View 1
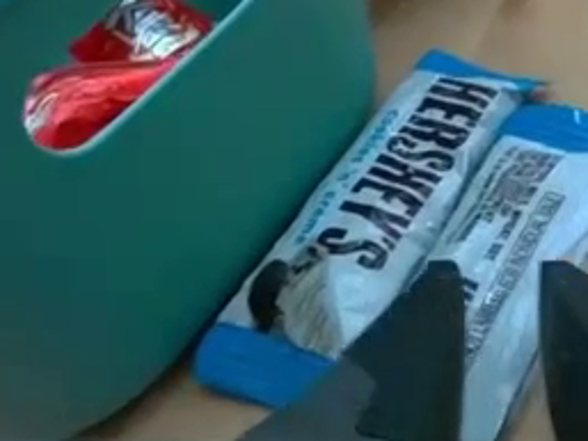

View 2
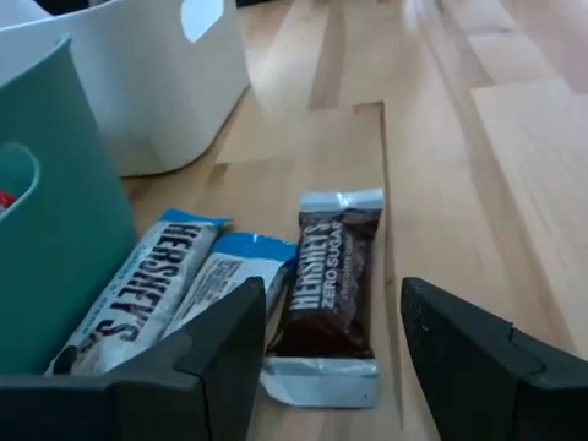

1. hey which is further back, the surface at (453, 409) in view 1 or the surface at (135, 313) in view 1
The surface at (135, 313) in view 1.
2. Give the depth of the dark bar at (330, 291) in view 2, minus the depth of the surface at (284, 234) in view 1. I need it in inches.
-1.5 inches.
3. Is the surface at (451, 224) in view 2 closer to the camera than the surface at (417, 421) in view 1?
No.
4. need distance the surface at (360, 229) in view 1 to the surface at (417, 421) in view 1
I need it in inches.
~3.0 inches.
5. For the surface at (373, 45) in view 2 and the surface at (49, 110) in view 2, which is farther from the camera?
The surface at (373, 45) in view 2.
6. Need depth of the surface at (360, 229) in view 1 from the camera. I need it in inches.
~5.4 inches.
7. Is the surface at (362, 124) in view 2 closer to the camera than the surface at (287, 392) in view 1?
No.
